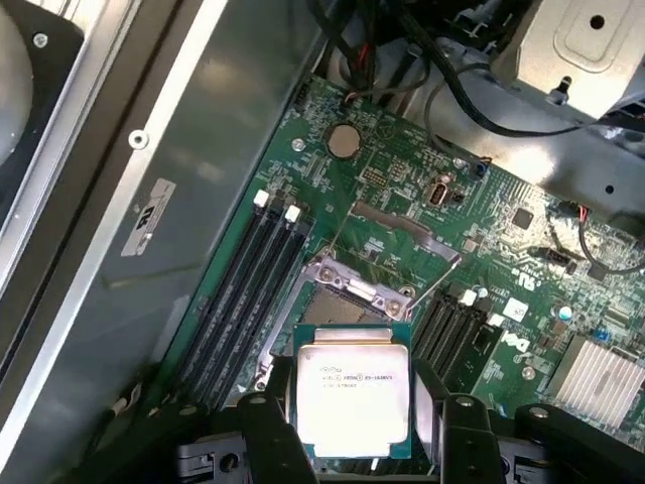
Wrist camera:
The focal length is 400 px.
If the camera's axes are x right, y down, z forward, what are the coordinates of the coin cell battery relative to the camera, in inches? 0.5, -2.6, 9.6
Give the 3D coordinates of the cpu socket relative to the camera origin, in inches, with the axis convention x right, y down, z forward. 0.4, 1.6, 9.7
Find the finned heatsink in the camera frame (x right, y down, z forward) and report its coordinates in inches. 6.7, 3.1, 9.5
